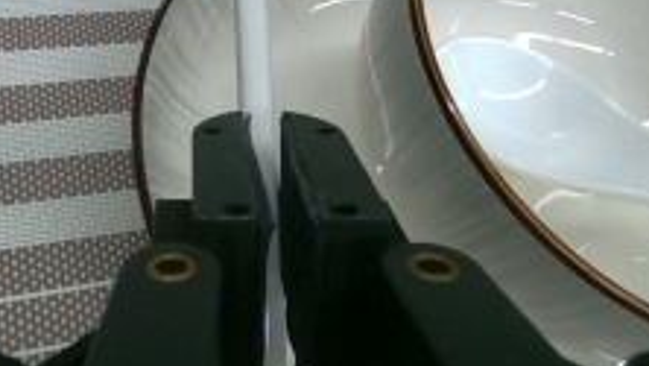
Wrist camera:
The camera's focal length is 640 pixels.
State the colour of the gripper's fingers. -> Black
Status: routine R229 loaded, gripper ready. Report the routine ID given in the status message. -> R229
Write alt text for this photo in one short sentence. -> A gripper holds a slim pale rod over brown-rimmed dishes on a striped surface.
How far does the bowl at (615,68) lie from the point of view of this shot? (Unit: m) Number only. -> 0.180
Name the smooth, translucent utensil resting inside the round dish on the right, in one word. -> Spoon
